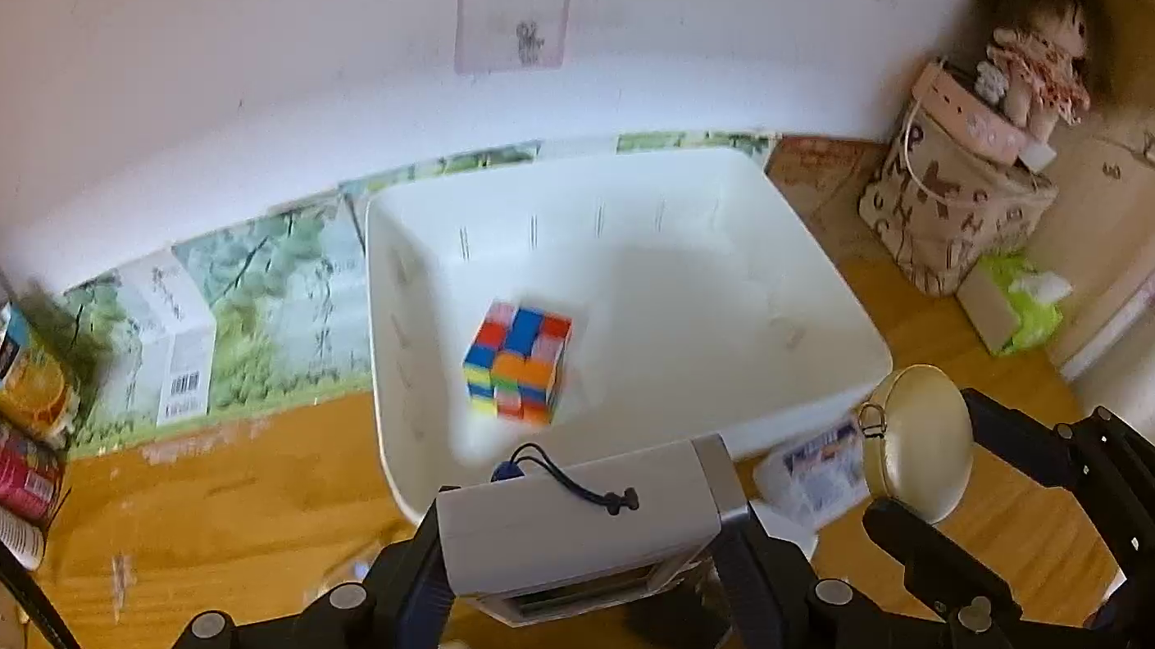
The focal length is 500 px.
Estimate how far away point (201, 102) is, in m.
0.22
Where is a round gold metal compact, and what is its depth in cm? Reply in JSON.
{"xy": [914, 419], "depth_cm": 12.9}
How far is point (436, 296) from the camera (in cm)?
39.0
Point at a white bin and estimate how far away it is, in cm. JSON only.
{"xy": [709, 312], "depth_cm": 40.3}
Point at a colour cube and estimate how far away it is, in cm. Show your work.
Position in the image: (513, 360)
Endpoints: (502, 416), (526, 308)
Apparent size = √((526 − 502)² + (416 − 308)²) = 111 px
Real size ≈ 7.2 cm
Distance from the camera = focal length × real size ÷ apparent size = 500 × 7.2 ÷ 111 = 32.4 cm
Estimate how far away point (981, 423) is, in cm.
13.7
